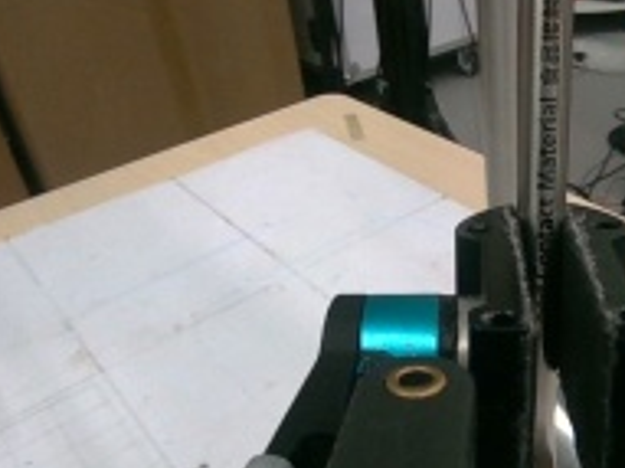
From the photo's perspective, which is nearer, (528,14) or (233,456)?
(528,14)

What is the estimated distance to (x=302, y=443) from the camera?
74mm

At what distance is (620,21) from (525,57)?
9.491 ft

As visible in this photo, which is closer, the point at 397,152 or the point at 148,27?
the point at 397,152

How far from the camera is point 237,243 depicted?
519 millimetres

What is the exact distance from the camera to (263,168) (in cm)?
61.8

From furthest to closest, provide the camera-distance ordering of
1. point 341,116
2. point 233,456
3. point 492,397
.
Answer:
1. point 341,116
2. point 233,456
3. point 492,397

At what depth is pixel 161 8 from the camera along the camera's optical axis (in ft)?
5.990

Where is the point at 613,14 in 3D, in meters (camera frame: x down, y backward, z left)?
(-0.863, -2.610, -1.171)

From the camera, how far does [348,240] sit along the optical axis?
49.8cm

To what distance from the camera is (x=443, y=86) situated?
94.96 inches

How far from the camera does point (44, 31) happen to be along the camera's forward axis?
173.2 cm

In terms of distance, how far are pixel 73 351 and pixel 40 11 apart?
57.16 inches

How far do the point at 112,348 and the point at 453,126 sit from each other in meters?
1.816

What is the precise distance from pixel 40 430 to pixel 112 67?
60.78 inches

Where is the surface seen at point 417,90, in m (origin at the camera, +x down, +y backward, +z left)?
(-0.290, -1.424, -0.214)

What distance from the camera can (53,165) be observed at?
1852 millimetres

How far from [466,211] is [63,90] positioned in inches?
58.71

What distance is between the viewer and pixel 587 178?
1.750 meters

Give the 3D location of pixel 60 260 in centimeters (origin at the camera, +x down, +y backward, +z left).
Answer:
(1.8, -54.3, 17.0)

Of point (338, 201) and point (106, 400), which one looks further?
point (338, 201)

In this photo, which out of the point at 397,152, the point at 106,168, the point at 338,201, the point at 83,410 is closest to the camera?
the point at 83,410

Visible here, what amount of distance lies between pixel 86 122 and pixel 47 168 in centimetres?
14.0
